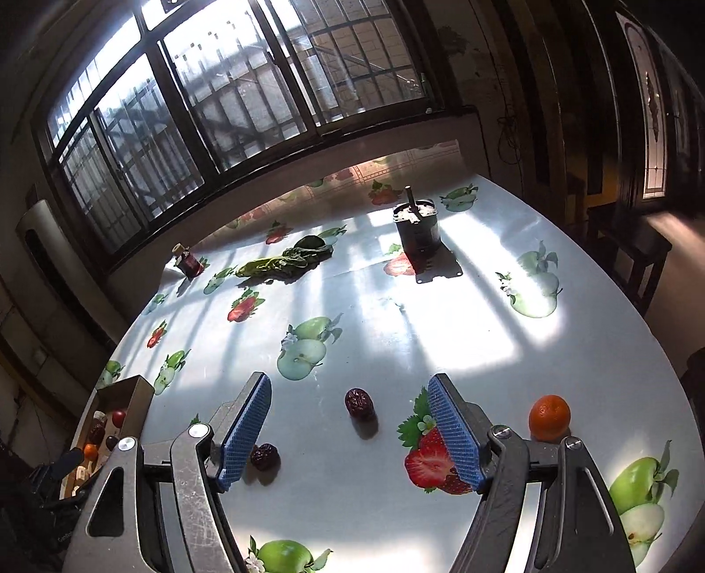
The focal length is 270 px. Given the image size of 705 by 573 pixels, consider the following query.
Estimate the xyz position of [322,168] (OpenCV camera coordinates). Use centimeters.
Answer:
(-11.5, -61.7, 111.3)

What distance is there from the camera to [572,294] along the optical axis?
0.621 ft

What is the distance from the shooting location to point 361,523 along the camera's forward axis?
0.475 ft

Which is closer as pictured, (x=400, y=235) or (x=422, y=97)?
(x=400, y=235)

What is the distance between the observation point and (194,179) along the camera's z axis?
1.241m

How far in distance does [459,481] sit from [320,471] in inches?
4.23

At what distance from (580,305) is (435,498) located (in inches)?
8.02

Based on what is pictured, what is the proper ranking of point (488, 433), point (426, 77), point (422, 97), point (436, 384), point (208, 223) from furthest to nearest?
point (208, 223), point (422, 97), point (426, 77), point (436, 384), point (488, 433)

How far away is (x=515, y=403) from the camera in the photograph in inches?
6.65

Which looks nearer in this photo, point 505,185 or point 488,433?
point 488,433

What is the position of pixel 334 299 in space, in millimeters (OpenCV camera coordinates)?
(-17, -6, 345)

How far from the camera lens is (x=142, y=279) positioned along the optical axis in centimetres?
146.2

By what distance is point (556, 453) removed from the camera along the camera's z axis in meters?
0.057

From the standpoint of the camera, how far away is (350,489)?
169 millimetres

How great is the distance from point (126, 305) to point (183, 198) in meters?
1.029

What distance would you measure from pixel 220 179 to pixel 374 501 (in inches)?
60.59

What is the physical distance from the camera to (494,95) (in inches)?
32.53
